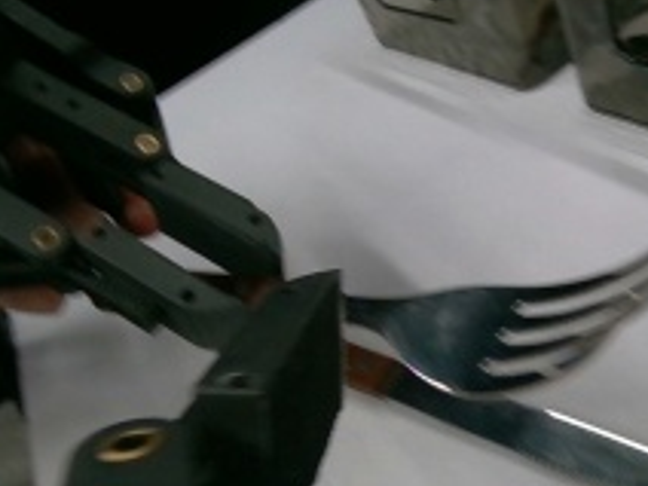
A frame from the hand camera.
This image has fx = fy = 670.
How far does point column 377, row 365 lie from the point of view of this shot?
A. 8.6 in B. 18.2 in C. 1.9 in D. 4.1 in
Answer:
A. 8.6 in
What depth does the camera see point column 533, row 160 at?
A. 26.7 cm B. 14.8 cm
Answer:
A. 26.7 cm
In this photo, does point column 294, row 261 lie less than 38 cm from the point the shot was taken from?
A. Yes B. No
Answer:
A. Yes
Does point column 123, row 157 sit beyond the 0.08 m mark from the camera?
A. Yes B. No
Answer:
A. Yes
